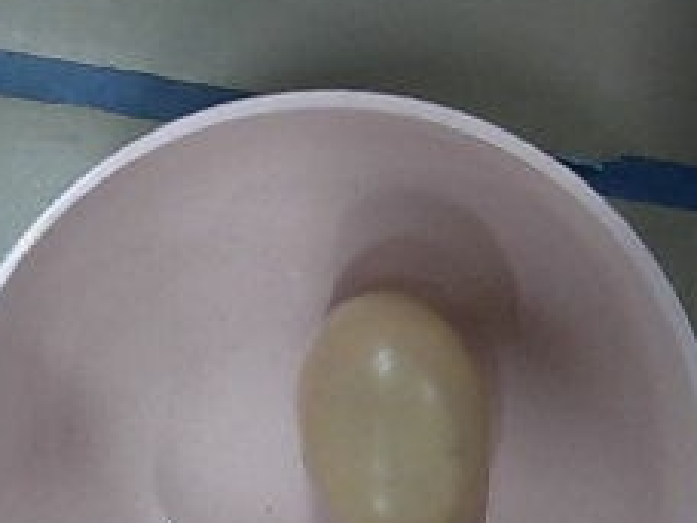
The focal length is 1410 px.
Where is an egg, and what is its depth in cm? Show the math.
Location: (392, 399)
Edges: (298, 423), (487, 423)
Size in the image = 487 - 298 = 189 px
Real size: about 4.1 cm
Depth = focal length * real size / size in the image = 1410 * 4.1 / 189 = 30.6 cm
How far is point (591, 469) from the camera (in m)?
0.303
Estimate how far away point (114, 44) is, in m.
0.311
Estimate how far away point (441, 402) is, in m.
0.290
